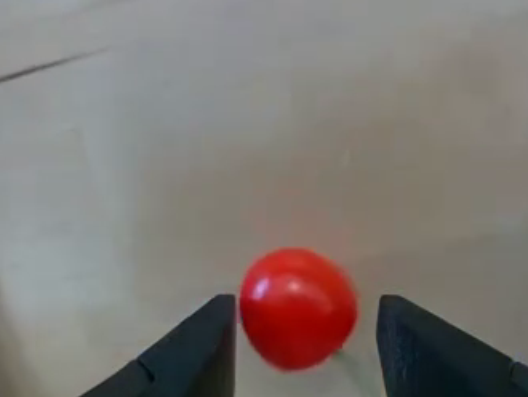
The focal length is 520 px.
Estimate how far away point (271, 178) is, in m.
0.119
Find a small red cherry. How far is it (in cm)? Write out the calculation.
Location: (300, 306)
Opposite edges: (273, 251), (322, 361)
Size in pixels = sqrt((322 - 273)^2 + (361 - 251)^2) = 120 px
Real size ≈ 2.6 cm
Distance = focal length * real size / size in pixels = 520 * 2.6 / 120 = 11.3 cm
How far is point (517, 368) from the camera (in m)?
0.073
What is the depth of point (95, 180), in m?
0.124
